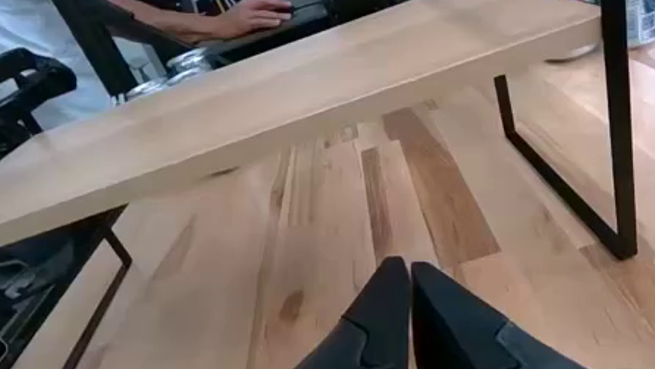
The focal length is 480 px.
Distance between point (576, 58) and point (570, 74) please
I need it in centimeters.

I'd say 4.6 cm.

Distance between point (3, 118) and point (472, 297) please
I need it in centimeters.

I'd say 90.1 cm.

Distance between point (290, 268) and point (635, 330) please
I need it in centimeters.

I'd say 24.6 cm.

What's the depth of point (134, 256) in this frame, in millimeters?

502 mm from the camera.

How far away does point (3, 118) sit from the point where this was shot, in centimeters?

The camera is 79.7 cm from point (3, 118).

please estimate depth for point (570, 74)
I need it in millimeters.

That's 505 mm.

